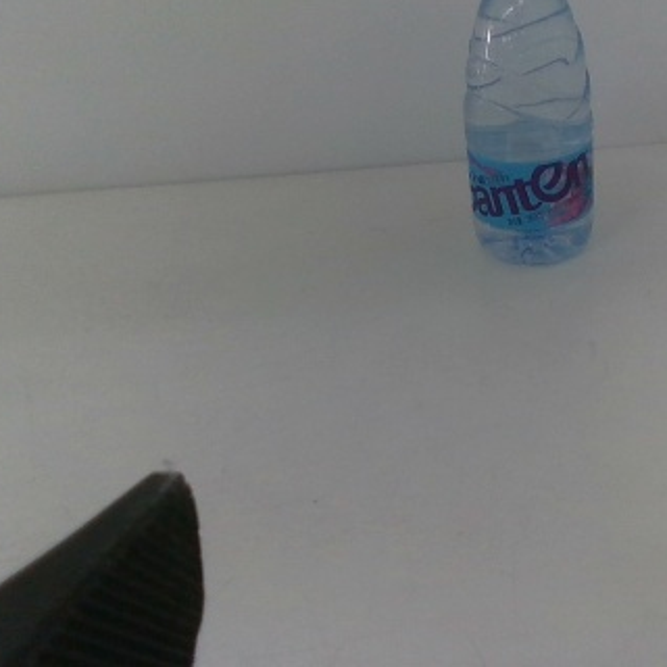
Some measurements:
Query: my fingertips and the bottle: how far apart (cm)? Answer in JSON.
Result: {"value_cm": 35.5}
